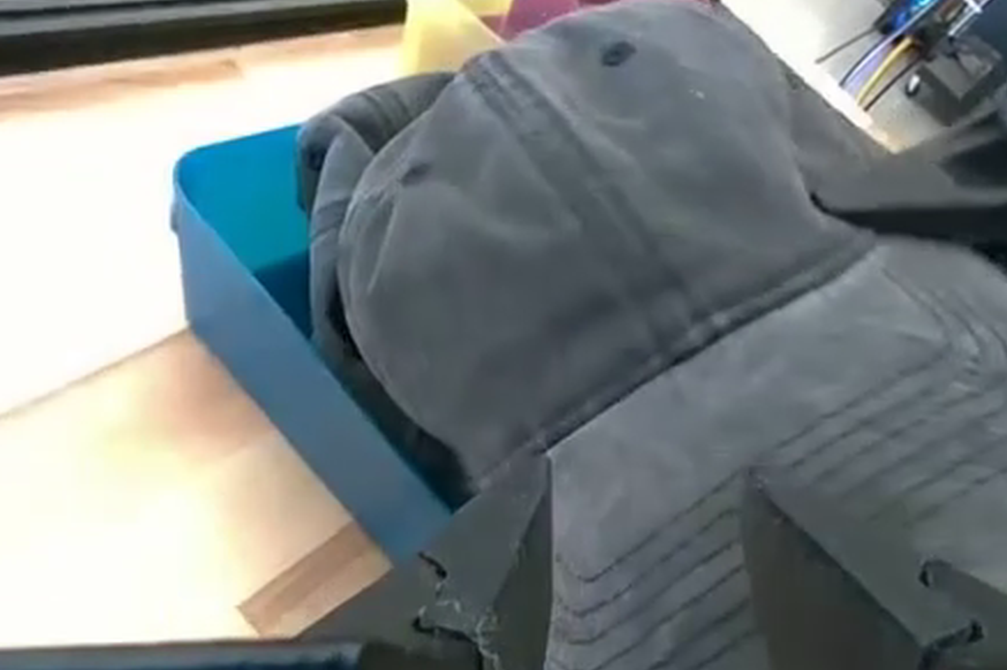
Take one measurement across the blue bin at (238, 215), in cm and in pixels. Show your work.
Physical size: about 14.1 cm
Edges: (210, 146), (366, 532)
Apparent size = sqrt((366 - 210)^2 + (532 - 146)^2) = 416 px
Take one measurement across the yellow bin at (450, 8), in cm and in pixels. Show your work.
Physical size: about 5.0 cm
Edges: (409, 8), (508, 8)
Apparent size = 508 - 409 = 99 px
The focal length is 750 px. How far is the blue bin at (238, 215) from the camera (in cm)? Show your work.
Distance = focal length * physical size / apparent size = 750 * 14.1 / 416 = 25.4 cm
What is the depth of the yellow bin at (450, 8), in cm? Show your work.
Distance = focal length * physical size / apparent size = 750 * 5.0 / 99 = 37.9 cm
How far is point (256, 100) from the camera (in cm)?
35.2
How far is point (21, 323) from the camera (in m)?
0.248
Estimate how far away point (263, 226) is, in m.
0.282
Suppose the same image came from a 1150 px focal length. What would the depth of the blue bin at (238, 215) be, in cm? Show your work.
Distance = focal length * physical size / apparent size = 1150 * 14.1 / 416 = 39.0 cm
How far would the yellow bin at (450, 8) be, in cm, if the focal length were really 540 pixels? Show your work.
Distance = focal length * physical size / apparent size = 540 * 5.0 / 99 = 27.3 cm
